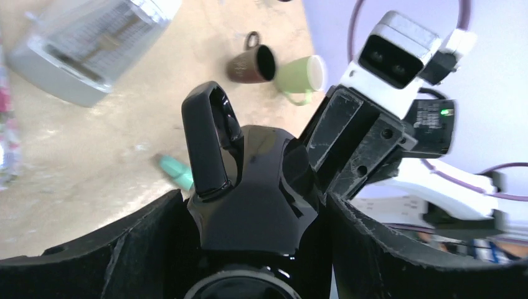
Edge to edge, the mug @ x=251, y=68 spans 0.077 m.
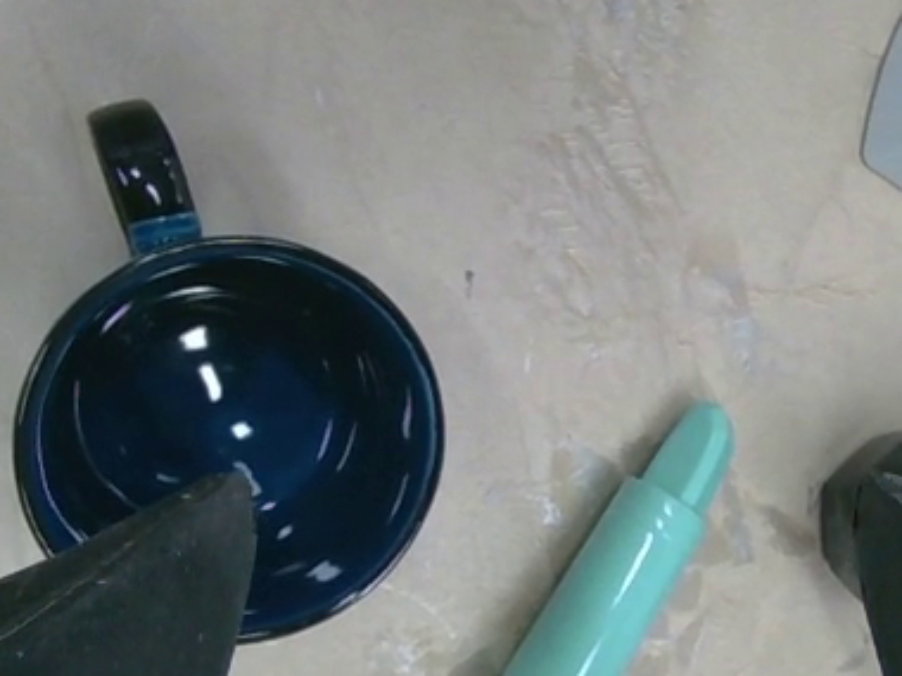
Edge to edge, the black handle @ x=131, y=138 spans 0.015 m.
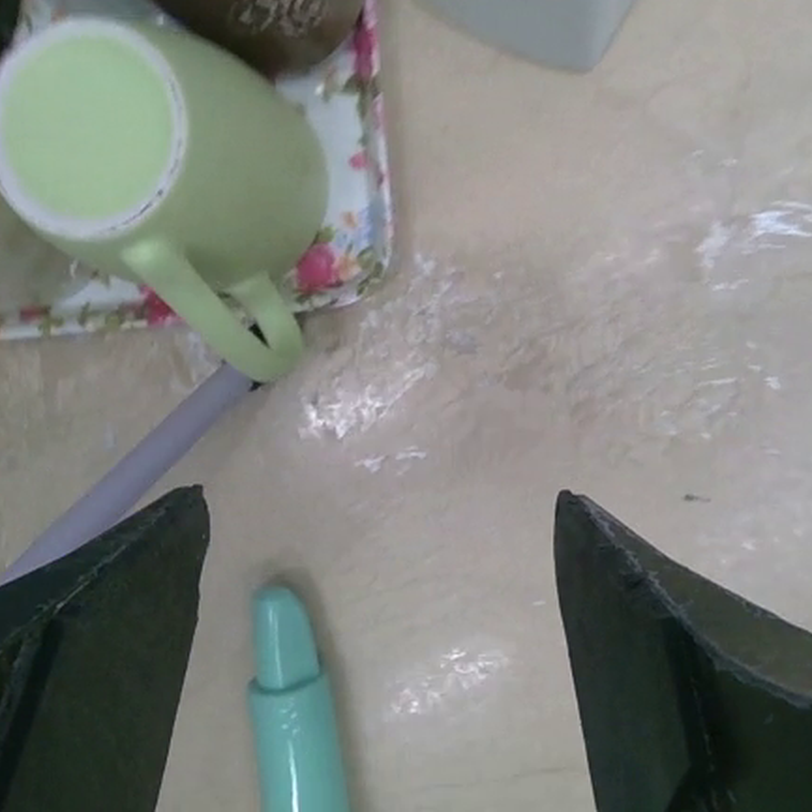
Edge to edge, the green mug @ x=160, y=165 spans 0.075 m.
